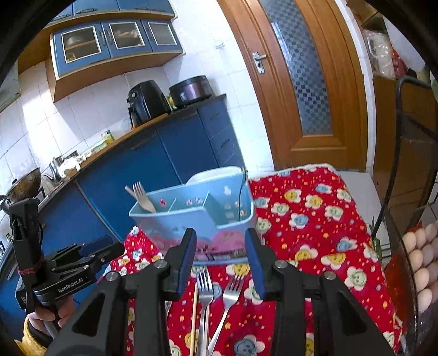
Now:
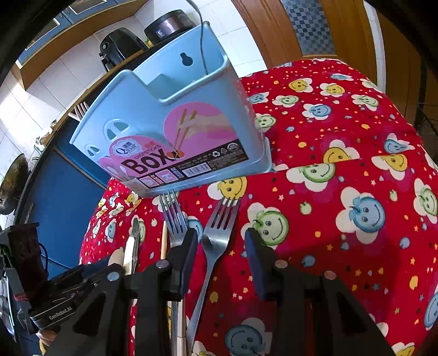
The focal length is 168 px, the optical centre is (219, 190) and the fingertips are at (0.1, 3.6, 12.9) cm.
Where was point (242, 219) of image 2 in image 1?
[245, 287]
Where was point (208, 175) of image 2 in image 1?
[228, 260]
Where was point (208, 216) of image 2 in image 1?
[226, 283]
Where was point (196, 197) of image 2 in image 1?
[218, 272]
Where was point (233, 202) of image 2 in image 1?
[241, 277]
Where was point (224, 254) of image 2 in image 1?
[234, 304]
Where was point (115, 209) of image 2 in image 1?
[140, 263]
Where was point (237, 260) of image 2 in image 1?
[241, 307]
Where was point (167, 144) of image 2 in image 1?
[212, 244]
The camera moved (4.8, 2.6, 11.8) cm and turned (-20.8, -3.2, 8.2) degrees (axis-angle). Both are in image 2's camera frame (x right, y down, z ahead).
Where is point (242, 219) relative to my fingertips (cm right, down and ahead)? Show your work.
Same point in image 1: (245, 287)
Lens distortion: too large to triangulate
Depth by eye ≈ 13.1 cm
Right of the camera = (x - centre x) * depth / focal length = (242 - 219) * 13.1 / 168 = 1.8 cm
Down from the camera = (y - centre y) * depth / focal length = (219 - 190) * 13.1 / 168 = 2.3 cm
From the fingertips = (right, down, depth) - fingertips = (1.8, 2.3, 13.1) - (0.1, 3.6, 12.9) = (1.7, -1.3, 0.2) cm
Is that point where the fingertips would close? maybe
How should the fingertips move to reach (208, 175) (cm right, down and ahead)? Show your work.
Same point in image 1: (228, 260)
Lens distortion: small
Without the rotation = (228, 260) rotated by (20.8, 3.2, -8.2) degrees = (242, 193)
Shift in x = 242 - 208 = 34 px
Pixels from centre = 242 - 219 = 23 px
Depth = (focal length * move right - pixels from centre * move ahead) / shift = (168 * 4.8 - 23 * 11.8) / 34 = (806.4 - 271.4) / 34 = 535 / 34 = 15.7 cm
Right of the camera = (x - centre x) * depth / focal length = (208 - 219) * 15.7 / 168 = -1.0 cm
Down from the camera = (y - centre y) * depth / focal length = (175 - 190) * 15.7 / 168 = -1.4 cm
From the fingertips = (right, down, depth) - fingertips = (-1.0, -1.4, 15.7) - (0.1, 3.6, 12.9) = (-1.1, -5.0, 2.8) cm
Is that point where the fingertips would close? no
